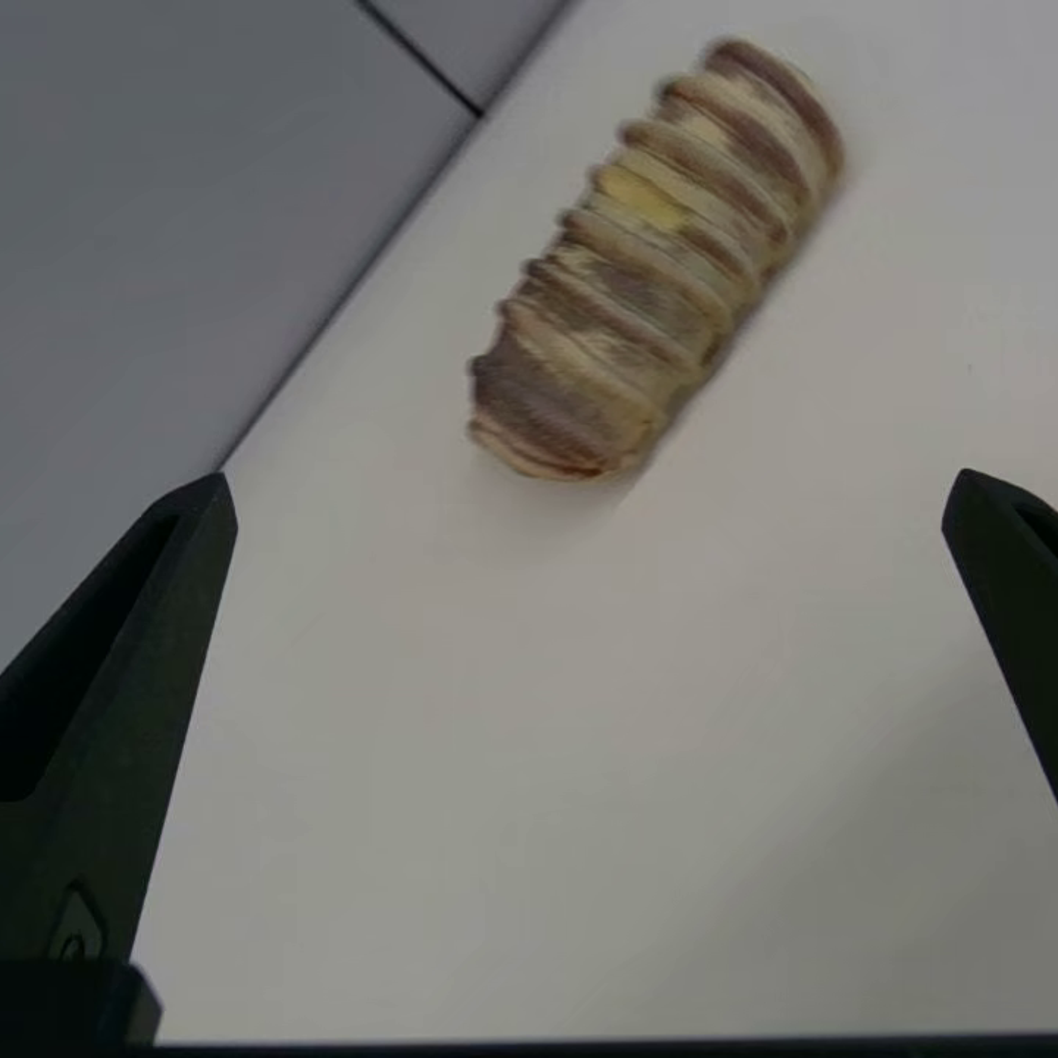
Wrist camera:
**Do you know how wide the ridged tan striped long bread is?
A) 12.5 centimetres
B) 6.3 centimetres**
B)

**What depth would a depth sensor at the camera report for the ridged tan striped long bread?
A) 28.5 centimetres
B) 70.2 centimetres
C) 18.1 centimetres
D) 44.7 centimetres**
A)

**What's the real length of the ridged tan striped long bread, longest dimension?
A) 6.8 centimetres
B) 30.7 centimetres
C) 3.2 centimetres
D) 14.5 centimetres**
D)

